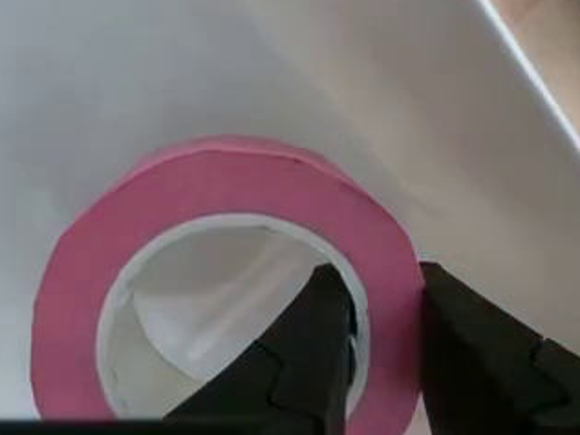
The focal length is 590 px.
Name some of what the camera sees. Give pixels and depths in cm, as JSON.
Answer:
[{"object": "pink tape roll", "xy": [213, 295], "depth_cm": 15.3}]

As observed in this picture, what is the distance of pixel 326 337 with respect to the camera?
7.7cm

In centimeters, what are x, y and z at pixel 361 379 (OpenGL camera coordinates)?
(1.2, -2.6, -9.8)

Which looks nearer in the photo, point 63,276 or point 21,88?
point 63,276

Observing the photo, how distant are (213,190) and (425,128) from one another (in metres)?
0.08

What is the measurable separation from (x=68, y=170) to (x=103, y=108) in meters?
0.02

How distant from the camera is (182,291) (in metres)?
0.15

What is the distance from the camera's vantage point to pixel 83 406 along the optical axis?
0.317 feet

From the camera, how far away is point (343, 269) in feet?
0.31

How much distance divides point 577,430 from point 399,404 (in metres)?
0.05

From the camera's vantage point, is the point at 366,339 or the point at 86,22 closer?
the point at 366,339

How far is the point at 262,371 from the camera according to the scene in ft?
0.22

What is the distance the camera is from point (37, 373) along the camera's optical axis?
9.5 cm

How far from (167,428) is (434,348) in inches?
2.40

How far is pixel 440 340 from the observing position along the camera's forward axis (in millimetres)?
86

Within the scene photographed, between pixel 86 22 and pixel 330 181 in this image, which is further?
pixel 86 22

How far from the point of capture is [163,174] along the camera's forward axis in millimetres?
91

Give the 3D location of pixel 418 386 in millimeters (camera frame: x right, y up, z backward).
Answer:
(21, -28, -99)
